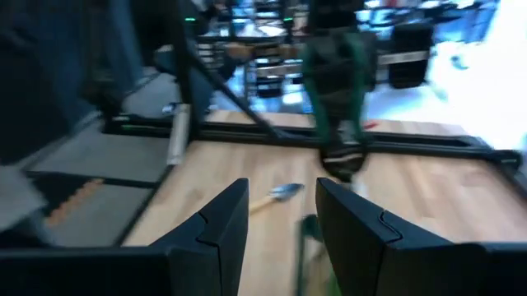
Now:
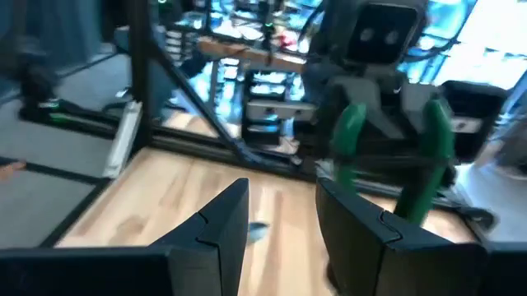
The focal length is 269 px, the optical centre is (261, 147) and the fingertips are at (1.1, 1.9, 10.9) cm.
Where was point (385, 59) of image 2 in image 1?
[345, 22]
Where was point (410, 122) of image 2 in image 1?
[355, 61]
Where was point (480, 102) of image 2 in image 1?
[417, 37]
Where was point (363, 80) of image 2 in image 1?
[324, 39]
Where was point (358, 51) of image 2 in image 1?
[322, 21]
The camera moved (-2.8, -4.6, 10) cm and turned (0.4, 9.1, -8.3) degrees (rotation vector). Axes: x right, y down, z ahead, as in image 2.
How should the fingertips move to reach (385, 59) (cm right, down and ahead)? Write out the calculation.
In image 1: (345, 22)
Lens distortion: small
Corrected for the turn = (345, 22) rotated by (-0.4, -9.1, 8.3) degrees = (316, 39)
Parallax in x = 316 - 385 = -69 px
Pixels from centre = 316 - 261 = 55 px
Depth = (focal length × move right - pixels from centre × move ahead) / parallax = (269 × (-2.8) - 55 × 10) / (-69) = (-753.2 - 550) / (-69) = -1303.2 / (-69) = 18.9 cm
Right of the camera = (x - centre x) × depth / focal length = (385 - 261) × 18.9 / 269 = 8.7 cm
Down from the camera = (y - centre y) × depth / focal length = (59 - 147) × 18.9 / 269 = -6.2 cm
From the fingertips = (right, down, depth) - fingertips = (8.7, -6.2, 18.9) - (1.1, 1.9, 10.9) = (7.6, -8.1, 8.0) cm
Between the fingers? no
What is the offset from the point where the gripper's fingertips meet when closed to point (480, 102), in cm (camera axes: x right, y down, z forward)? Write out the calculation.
In image 1: (417, 37)
Lens distortion: small
Corrected for the turn = (417, 37) rotated by (-0.4, -9.1, 8.3) degrees = (377, 66)
Parallax in x = 377 - 480 = -103 px
Pixels from centre = 377 - 261 = 116 px
Depth = (focal length × move right - pixels from centre × move ahead) / parallax = (269 × (-2.8) - 116 × 10) / (-103) = (-753.2 - 1160) / (-103) = -1913.2 / (-103) = 18.6 cm
Right of the camera ≈ 15.4 cm
Down from the camera ≈ -3.2 cm
From the fingertips = (right, down, depth) - fingertips = (15.4, -3.2, 18.6) - (1.1, 1.9, 10.9) = (14.3, -5.1, 7.7) cm
Between the fingers? no
